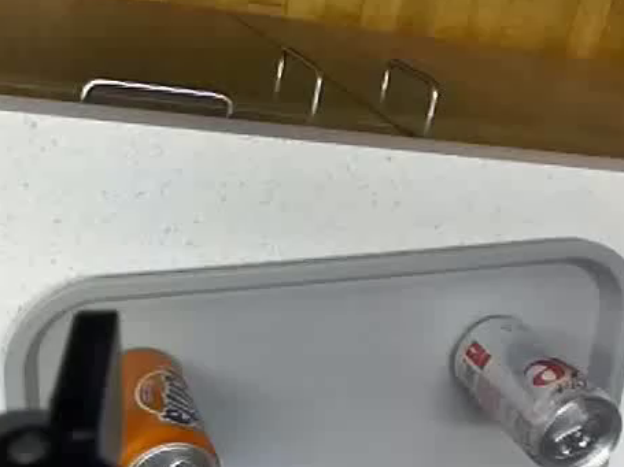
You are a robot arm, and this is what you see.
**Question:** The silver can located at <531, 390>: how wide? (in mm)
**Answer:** 52 mm.

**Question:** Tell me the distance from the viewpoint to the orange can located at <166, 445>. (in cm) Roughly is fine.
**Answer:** 51 cm.

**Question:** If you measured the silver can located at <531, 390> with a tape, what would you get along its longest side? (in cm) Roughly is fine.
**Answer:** 11 cm.

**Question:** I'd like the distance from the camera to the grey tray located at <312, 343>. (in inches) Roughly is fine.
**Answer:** 25 in.

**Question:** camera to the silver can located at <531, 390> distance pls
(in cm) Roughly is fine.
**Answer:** 58 cm.

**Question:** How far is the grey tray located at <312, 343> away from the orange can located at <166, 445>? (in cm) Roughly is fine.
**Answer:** 16 cm.

